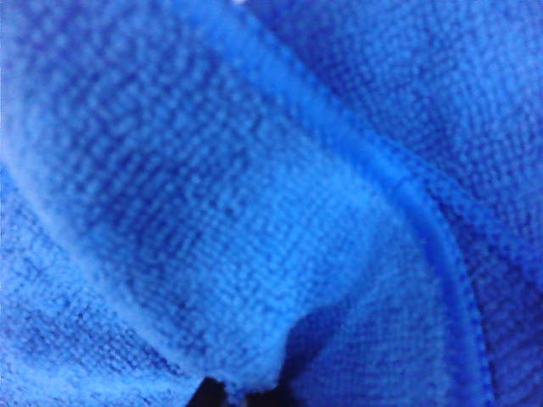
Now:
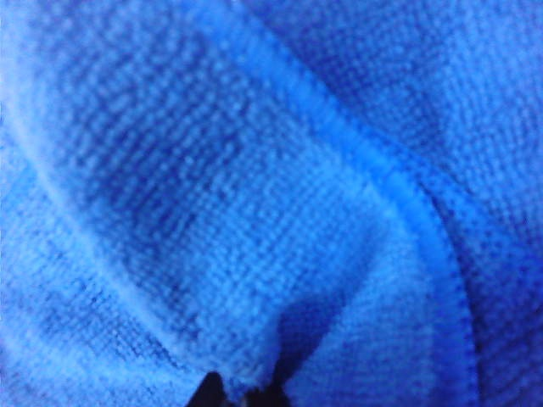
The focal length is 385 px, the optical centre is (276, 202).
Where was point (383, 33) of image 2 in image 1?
moved
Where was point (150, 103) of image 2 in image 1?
moved
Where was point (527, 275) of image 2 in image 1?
moved
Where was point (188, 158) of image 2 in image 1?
moved
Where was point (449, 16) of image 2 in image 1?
moved
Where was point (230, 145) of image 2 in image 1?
moved
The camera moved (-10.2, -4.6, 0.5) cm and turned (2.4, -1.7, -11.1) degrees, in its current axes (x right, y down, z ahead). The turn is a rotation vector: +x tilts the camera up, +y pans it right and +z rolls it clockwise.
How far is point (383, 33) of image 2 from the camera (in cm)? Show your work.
Match in image 1: it moved, so can't triangulate
Depth ≈ 7.7 cm
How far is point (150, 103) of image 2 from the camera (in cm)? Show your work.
Match in image 1: it moved, so can't triangulate
Depth ≈ 7.9 cm
